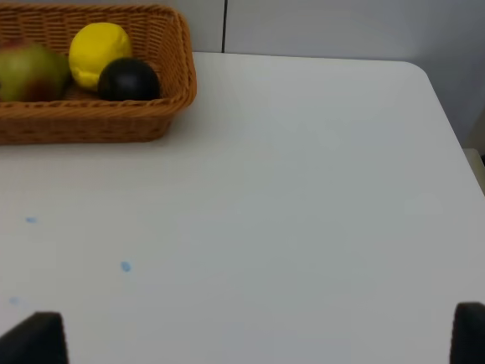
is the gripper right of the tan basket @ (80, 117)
yes
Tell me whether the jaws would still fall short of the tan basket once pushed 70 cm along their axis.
no
